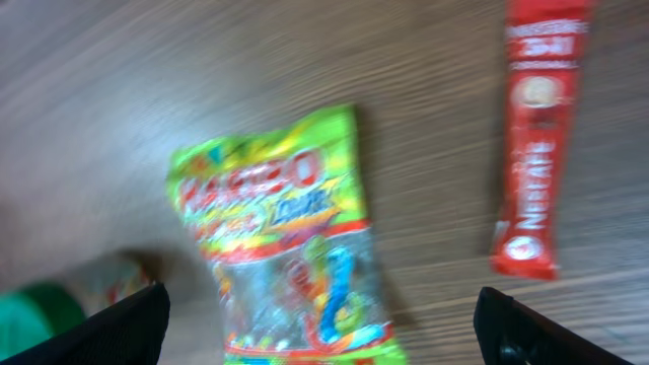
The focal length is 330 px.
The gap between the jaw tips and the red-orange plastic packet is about eighteen centimetres.
